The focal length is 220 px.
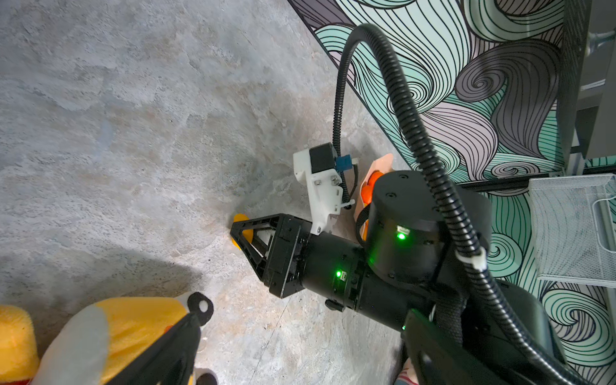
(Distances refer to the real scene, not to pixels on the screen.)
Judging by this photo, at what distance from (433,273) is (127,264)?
9.86 inches

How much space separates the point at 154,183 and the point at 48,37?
131 mm

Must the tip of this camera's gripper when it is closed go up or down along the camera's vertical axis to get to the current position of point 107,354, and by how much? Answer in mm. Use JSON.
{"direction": "down", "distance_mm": 39}

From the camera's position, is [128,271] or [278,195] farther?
[278,195]

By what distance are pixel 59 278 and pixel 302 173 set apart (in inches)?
8.57

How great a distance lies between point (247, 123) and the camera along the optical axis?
303mm

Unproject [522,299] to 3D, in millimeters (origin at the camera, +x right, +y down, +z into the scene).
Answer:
(150, 65, 147)

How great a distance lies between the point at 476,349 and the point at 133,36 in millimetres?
385

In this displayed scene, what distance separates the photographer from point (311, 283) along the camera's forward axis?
0.665 feet

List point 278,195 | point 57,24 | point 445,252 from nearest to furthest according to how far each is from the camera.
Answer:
point 445,252 < point 57,24 < point 278,195

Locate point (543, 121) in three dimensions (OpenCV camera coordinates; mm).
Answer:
(603, -180, 544)

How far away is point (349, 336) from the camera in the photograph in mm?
423

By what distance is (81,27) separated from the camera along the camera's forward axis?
19.2 cm

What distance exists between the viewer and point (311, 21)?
0.449 metres

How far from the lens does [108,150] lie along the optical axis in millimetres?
196

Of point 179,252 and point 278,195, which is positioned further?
point 278,195

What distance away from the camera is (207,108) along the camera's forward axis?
0.265m

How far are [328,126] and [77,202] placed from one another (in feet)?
1.247

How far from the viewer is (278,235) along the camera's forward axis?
7.87 inches

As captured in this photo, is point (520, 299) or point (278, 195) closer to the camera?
point (520, 299)

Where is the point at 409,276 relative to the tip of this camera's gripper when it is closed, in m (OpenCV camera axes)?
(0.068, -0.004, 0.044)

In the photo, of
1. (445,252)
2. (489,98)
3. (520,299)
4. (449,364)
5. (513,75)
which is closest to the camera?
(449,364)

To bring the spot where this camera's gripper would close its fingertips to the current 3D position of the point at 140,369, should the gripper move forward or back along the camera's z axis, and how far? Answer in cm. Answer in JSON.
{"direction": "back", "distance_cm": 3.1}

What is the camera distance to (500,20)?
1.288ft

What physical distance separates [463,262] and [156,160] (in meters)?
0.268

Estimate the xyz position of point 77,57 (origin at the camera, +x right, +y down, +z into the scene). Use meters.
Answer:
(-0.196, -0.114, 0.187)

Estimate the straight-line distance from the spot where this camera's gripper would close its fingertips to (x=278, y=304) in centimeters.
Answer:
23.8
